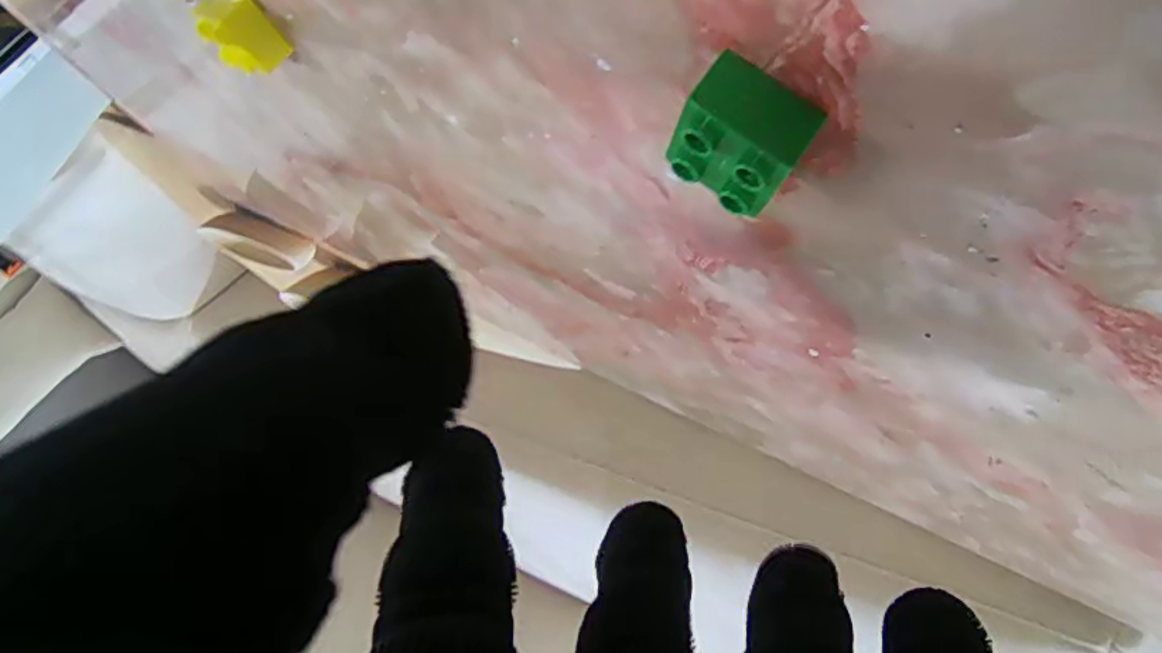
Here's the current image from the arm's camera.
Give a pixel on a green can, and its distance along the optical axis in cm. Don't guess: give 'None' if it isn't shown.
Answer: None
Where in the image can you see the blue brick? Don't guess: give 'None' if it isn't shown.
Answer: None
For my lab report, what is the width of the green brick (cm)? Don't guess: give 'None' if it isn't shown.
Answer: Maybe 3.1cm.
